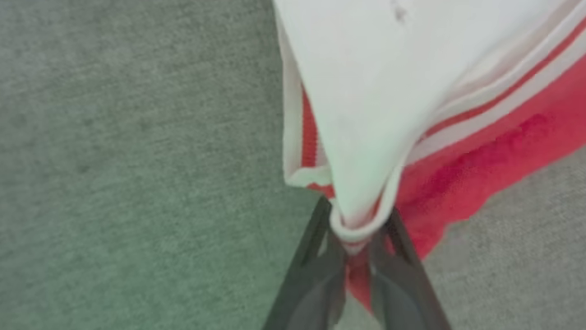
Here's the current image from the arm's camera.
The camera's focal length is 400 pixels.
point (237, 123) to point (261, 199) straight line (inches):
0.9
estimated 3D distance, point (185, 32) to point (530, 250) (inches):
4.8
point (185, 32) depth (inches):
4.3
true distance point (113, 37) to point (20, 108) (inches):
1.2
